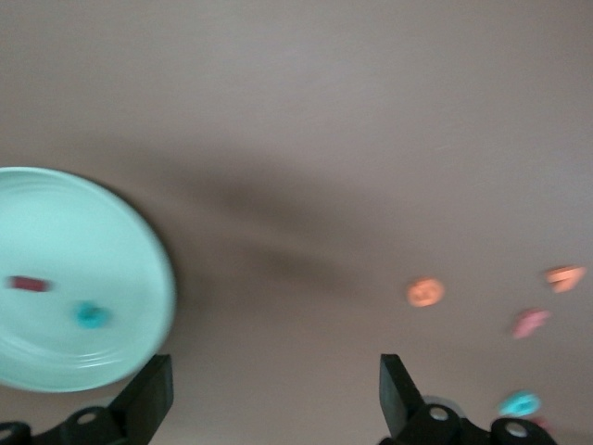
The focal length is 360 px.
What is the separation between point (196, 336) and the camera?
1.105ft

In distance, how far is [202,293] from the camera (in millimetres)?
325

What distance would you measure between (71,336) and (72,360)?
0.075 feet

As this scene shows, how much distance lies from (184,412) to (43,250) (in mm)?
204

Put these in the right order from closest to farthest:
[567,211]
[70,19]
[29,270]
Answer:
[70,19], [29,270], [567,211]

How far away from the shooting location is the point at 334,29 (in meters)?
0.269

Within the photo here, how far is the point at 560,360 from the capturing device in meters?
0.373

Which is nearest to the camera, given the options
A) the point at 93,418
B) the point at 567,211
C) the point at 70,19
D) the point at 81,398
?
the point at 93,418

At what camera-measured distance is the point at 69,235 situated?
0.969ft

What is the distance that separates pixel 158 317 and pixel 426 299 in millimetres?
242

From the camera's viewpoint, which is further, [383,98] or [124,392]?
[383,98]

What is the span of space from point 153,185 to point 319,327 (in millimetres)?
196

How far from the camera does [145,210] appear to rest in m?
0.300

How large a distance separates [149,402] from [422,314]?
0.279m

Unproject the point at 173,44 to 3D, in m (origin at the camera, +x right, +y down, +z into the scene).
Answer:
(-0.094, -0.136, 0.265)

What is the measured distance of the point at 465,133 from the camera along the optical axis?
0.298 meters

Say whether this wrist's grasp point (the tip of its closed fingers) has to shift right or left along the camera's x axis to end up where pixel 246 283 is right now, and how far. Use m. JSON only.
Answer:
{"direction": "left", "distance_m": 0.038}

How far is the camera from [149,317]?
0.312 meters

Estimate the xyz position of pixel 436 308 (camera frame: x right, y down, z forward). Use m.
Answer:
(0.133, 0.079, 0.345)

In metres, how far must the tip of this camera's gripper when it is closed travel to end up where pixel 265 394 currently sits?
0.225

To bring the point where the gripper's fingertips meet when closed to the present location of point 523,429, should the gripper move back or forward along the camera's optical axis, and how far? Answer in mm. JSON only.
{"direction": "back", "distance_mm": 71}

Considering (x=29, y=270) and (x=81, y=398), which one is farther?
(x=81, y=398)

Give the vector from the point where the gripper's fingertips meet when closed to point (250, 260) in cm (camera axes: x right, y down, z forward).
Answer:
(-3.3, -3.2, 15.4)

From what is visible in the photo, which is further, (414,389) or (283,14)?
(283,14)

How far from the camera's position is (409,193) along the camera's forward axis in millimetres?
311

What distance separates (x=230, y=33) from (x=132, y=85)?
84mm

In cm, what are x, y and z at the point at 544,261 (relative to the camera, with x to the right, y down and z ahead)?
(23.3, 3.4, 33.9)
